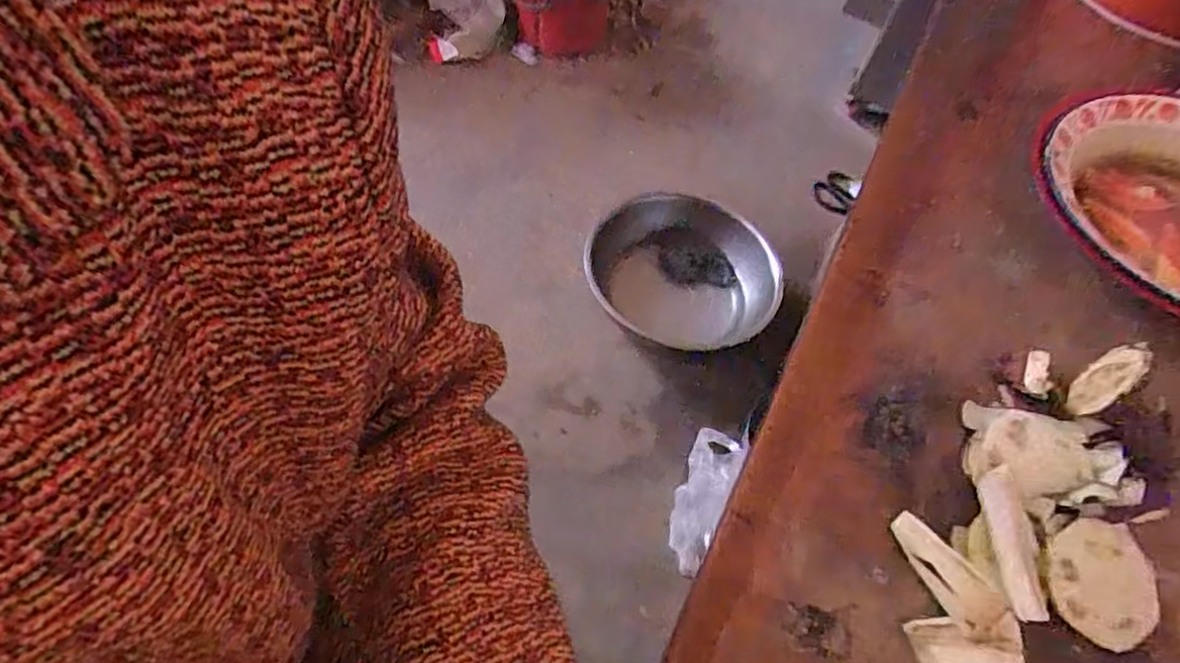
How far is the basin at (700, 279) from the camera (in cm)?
117.5
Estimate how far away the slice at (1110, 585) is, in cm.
34.1
